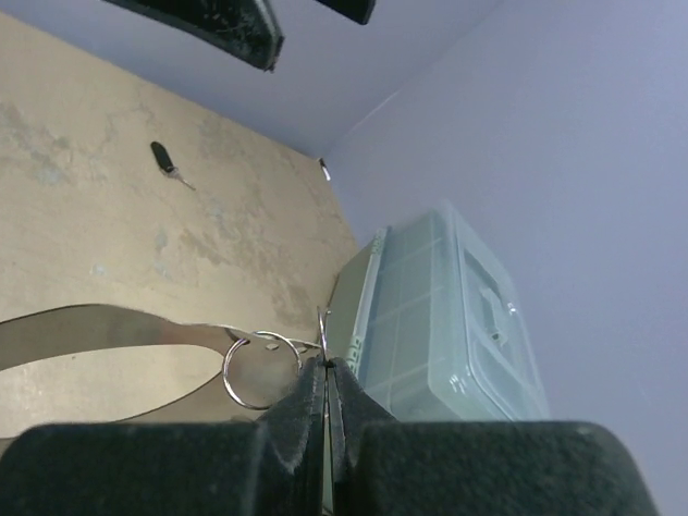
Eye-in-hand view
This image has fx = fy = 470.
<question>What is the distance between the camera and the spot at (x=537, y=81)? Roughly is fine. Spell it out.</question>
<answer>Seven hundred ninety-nine millimetres.</answer>
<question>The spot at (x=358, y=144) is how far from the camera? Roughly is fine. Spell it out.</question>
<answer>Nine hundred eighty-eight millimetres.</answer>
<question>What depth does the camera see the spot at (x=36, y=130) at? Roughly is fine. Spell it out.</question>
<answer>Four hundred seventy millimetres.</answer>
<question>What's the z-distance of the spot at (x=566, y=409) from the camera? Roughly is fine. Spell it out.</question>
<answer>Six hundred ninety-eight millimetres.</answer>
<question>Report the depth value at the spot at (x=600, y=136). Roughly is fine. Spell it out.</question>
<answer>Seven hundred thirty millimetres.</answer>
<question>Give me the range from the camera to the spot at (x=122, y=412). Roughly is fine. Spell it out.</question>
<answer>Three hundred seventy-eight millimetres.</answer>
